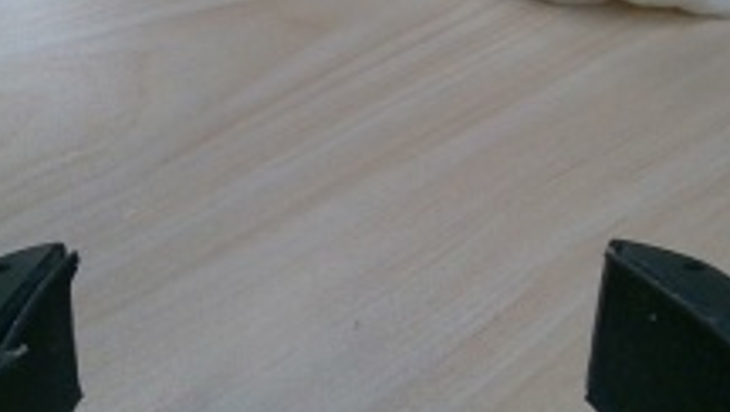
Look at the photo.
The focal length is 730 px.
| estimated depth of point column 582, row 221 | 192mm |
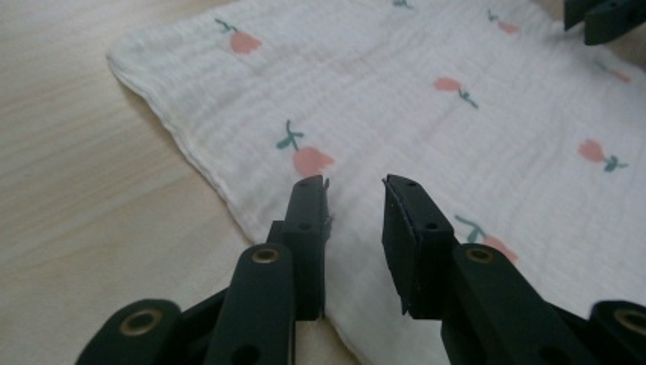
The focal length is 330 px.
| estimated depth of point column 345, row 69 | 174mm |
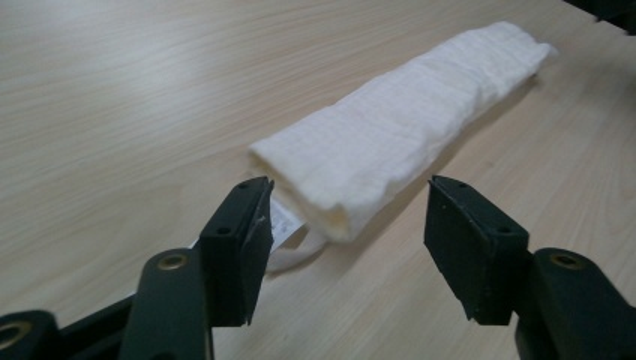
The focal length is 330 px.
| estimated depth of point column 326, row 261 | 161mm |
